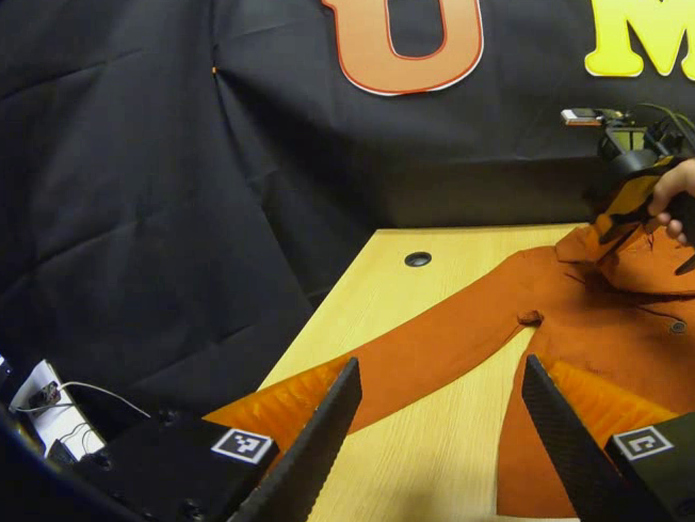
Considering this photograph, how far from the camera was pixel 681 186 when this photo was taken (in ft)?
0.648

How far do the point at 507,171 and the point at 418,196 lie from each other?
196 millimetres

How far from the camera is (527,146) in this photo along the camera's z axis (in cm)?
49.9

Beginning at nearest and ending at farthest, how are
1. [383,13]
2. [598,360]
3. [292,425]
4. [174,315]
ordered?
1. [292,425]
2. [598,360]
3. [383,13]
4. [174,315]

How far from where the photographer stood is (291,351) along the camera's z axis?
0.494 m

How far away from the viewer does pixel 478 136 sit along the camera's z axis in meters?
0.525

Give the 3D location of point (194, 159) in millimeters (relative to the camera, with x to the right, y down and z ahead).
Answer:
(-341, -224, 650)

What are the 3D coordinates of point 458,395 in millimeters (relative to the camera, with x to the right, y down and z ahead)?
(114, 176, 345)

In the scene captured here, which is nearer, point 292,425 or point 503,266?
point 292,425

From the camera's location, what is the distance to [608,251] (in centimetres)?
35.8

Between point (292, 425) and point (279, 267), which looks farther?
point (279, 267)

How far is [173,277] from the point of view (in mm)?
692

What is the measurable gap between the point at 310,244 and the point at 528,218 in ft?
1.668

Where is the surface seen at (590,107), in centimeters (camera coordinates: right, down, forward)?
(38.7, -28.9, 40.1)

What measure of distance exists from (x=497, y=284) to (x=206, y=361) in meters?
0.699

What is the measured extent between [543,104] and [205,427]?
0.617 metres

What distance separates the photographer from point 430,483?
0.850 ft

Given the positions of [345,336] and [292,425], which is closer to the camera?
[292,425]

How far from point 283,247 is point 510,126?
1.919 ft

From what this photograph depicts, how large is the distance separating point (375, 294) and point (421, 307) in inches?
3.80

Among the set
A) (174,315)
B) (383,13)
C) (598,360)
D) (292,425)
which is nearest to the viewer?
(292,425)

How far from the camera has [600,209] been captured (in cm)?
29.2

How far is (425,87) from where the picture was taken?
50.5 cm
